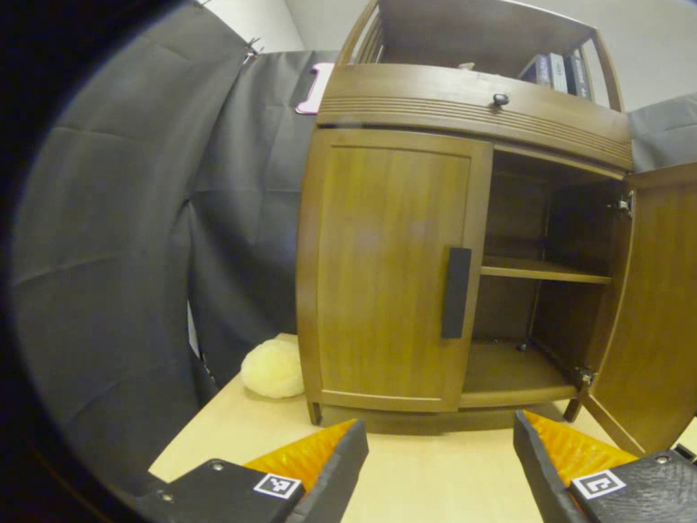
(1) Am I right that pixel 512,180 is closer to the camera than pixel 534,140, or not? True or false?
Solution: false
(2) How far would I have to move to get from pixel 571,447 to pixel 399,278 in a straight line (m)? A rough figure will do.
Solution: 0.39
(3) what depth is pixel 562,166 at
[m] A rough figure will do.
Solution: 0.40
